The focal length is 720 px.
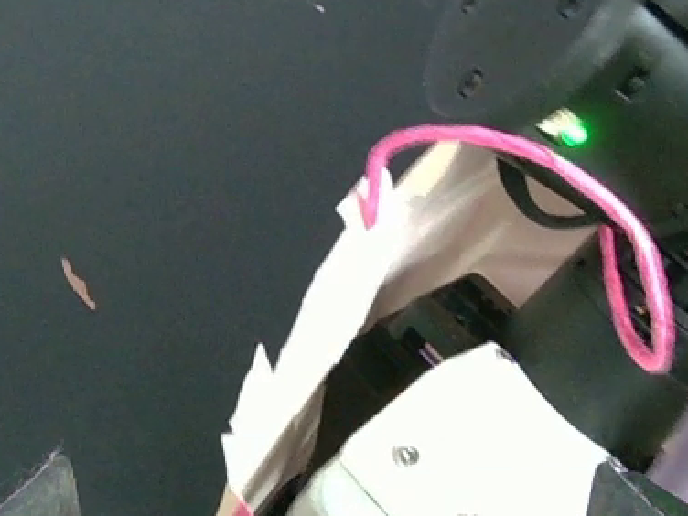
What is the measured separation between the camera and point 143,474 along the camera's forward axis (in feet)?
1.257

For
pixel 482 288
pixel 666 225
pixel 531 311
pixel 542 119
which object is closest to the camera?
pixel 542 119

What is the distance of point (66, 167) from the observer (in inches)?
18.62

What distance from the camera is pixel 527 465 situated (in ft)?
0.571

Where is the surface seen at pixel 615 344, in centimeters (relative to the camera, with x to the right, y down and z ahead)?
(7.2, 2.3, 19.1)

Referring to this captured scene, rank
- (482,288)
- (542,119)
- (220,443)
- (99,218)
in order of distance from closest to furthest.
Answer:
(542,119) → (482,288) → (220,443) → (99,218)

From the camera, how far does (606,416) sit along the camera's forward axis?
7.68 inches

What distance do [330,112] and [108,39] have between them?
0.581 ft

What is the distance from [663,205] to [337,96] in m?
0.420

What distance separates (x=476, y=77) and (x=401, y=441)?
83 millimetres

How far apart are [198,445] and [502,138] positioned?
11.94 inches

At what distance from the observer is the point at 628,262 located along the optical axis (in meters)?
0.189

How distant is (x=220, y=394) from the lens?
0.415 m

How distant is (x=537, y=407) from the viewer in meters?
0.196

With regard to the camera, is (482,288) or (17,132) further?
(17,132)

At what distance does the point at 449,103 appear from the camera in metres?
0.157

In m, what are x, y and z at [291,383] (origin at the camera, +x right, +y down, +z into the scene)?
(-0.013, 0.032, 0.181)

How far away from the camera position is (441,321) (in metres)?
0.218

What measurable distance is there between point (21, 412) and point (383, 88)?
353 millimetres

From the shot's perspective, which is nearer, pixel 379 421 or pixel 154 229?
pixel 379 421

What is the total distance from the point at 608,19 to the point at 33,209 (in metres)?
0.406

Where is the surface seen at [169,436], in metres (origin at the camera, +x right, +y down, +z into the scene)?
(-0.097, 0.099, 0.396)

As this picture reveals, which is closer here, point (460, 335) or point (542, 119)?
point (542, 119)
